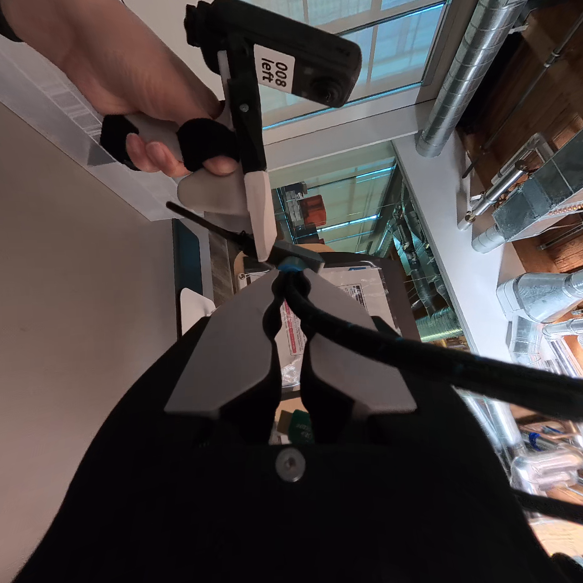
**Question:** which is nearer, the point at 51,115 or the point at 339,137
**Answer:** The point at 51,115

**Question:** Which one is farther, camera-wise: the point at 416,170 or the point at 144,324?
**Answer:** The point at 416,170

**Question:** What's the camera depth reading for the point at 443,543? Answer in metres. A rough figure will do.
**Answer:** ~0.04 m

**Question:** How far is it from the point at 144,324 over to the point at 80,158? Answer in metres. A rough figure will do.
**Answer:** ~0.24 m

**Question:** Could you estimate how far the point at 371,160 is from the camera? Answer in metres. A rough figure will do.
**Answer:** ~3.44 m

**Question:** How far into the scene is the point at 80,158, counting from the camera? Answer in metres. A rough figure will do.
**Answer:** ~0.33 m

